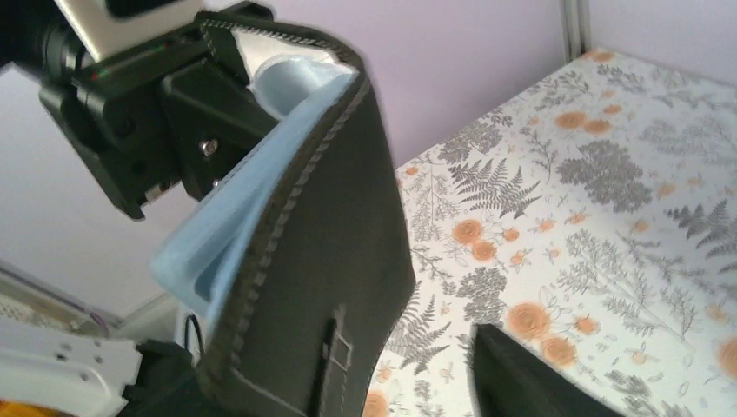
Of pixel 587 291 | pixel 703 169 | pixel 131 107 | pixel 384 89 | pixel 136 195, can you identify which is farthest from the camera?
pixel 384 89

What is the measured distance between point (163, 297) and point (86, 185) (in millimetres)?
254

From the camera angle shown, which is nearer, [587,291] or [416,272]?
[587,291]

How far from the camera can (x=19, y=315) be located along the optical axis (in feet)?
1.985

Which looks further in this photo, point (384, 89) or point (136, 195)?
point (384, 89)

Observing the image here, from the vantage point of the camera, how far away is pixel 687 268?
0.359 m

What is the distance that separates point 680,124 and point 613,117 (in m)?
0.077

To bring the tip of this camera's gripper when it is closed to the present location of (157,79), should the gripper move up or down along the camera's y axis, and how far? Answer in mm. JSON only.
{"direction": "up", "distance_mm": 80}

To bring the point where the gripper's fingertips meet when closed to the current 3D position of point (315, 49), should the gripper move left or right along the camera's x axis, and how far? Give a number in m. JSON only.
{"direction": "left", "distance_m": 0.018}

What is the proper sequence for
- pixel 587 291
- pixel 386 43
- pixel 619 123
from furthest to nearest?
pixel 386 43 → pixel 619 123 → pixel 587 291

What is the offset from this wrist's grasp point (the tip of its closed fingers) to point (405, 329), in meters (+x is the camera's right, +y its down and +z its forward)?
(0.041, 0.108, 0.354)

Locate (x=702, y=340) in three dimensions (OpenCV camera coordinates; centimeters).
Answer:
(28.7, 11.1, 31.9)

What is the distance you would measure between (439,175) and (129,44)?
504 millimetres

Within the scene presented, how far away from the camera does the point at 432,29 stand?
580 mm

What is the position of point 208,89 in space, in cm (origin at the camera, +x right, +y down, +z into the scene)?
(-5.7, -4.3, 13.0)

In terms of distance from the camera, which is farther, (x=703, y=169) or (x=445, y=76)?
(x=445, y=76)

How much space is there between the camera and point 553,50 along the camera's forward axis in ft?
2.192

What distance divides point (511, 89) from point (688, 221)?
39.0cm

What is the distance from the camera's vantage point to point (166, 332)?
2.129ft

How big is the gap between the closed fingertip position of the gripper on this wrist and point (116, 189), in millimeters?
118

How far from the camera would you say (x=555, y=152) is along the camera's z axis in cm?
52.5

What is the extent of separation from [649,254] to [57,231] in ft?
2.662

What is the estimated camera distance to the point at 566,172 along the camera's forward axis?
49.6 cm

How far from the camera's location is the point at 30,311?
0.617m

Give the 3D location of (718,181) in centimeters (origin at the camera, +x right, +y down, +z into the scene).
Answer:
(37.7, -3.3, 40.0)

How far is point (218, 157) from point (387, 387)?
1.152 feet

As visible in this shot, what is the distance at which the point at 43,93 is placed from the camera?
0.123 m
